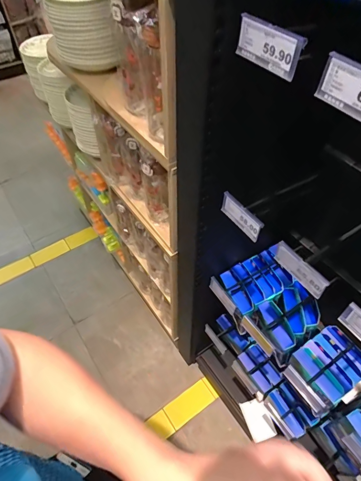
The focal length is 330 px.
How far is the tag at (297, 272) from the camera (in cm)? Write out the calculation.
Edge pixels: (273, 246), (323, 291)
Real span: about 11.2 cm
Apparent span = sqrt((323 - 273)^2 + (291 - 246)^2) = 67 px
Depth = focal length * real span / apparent span = 330 * 11.2 / 67 = 55.2 cm
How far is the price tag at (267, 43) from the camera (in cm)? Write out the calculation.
Edge pixels: (239, 35), (298, 60)
Real span: about 7.9 cm
Apparent span = sqrt((298 - 239)^2 + (60 - 35)^2) = 64 px
Depth = focal length * real span / apparent span = 330 * 7.9 / 64 = 40.7 cm
